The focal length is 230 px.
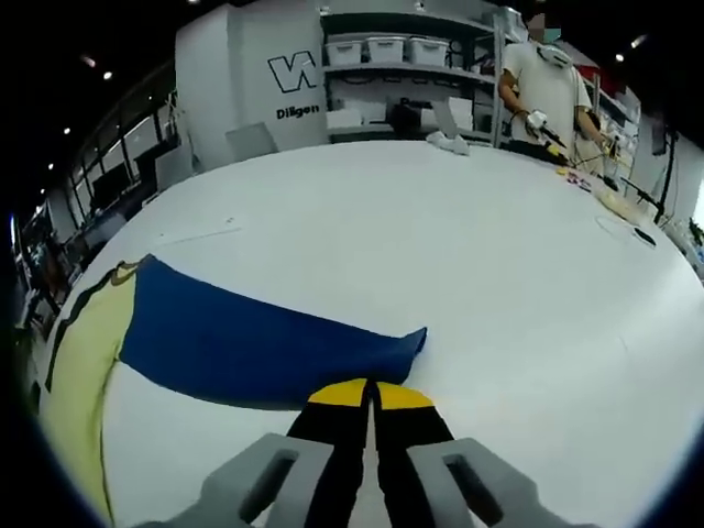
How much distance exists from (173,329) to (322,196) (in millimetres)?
297

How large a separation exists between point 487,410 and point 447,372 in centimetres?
4.0

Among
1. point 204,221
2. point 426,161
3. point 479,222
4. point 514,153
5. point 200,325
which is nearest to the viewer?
point 200,325

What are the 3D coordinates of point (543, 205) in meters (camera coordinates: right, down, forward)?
(0.345, -0.135, 0.334)

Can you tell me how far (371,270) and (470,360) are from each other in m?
0.12

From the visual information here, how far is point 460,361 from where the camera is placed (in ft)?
0.47

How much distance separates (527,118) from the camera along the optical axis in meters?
0.59

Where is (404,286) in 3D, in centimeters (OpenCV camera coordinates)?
(3.4, 1.0, 20.0)

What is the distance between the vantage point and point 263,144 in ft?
5.36

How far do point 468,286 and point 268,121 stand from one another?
264.8cm

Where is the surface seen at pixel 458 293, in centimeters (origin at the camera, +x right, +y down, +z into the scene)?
(8.1, 1.6, 19.0)

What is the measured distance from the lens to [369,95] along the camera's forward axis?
186.3cm

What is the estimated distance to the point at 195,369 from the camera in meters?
0.14

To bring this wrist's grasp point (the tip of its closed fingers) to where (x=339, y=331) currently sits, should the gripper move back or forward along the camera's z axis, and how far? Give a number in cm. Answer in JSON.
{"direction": "forward", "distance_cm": 4.1}

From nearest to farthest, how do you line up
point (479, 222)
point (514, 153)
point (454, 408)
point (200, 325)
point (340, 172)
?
point (454, 408) → point (200, 325) → point (479, 222) → point (340, 172) → point (514, 153)

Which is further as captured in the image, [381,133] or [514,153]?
[381,133]

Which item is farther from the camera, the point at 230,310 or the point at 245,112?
the point at 245,112

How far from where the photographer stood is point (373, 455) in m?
0.10

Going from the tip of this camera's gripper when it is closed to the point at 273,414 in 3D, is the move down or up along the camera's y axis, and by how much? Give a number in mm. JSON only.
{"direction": "down", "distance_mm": 33}

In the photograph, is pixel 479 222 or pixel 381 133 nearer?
pixel 479 222

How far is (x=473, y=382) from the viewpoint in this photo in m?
0.13

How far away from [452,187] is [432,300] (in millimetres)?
280

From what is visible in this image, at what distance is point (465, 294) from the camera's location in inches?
7.42

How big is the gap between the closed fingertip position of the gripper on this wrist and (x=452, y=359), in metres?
0.05

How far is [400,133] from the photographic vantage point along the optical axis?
1.60 m

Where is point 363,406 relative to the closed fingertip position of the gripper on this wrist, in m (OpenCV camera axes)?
(-0.012, 0.000, -0.041)

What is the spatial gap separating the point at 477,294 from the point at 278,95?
2660 mm
